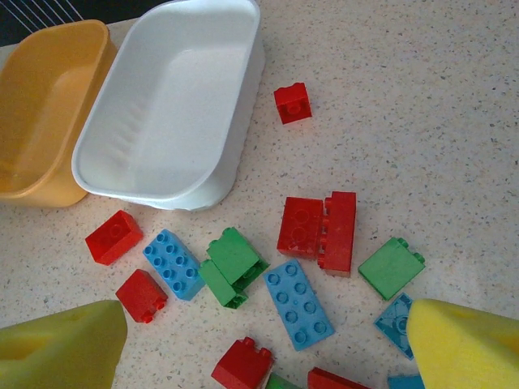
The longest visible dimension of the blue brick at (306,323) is 6.3 cm.
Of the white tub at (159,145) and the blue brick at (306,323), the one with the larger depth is the white tub.
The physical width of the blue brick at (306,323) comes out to 3.1 cm.
